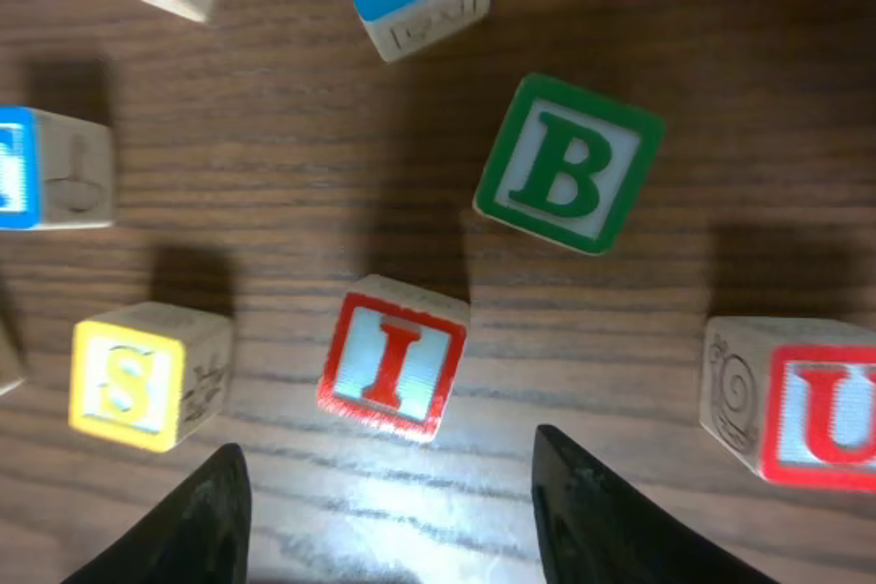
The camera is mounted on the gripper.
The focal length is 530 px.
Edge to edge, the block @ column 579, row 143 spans 0.030 m.
